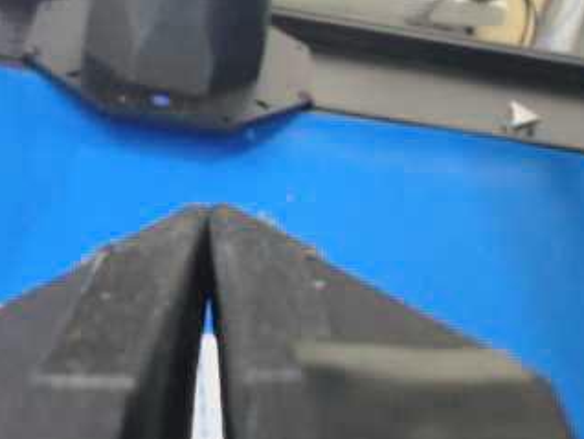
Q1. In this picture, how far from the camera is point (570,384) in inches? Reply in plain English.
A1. It's about 25.3 inches away.

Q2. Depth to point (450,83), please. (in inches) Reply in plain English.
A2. Maybe 38.0 inches.

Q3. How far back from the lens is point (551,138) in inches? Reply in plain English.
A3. About 36.0 inches.

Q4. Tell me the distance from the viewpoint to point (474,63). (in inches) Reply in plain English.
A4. Estimated at 39.3 inches.

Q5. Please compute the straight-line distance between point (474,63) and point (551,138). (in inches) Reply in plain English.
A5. About 4.6 inches apart.

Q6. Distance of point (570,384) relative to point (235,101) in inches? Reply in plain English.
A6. About 11.9 inches apart.

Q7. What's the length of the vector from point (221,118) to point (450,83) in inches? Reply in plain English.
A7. About 9.9 inches, straight-line.

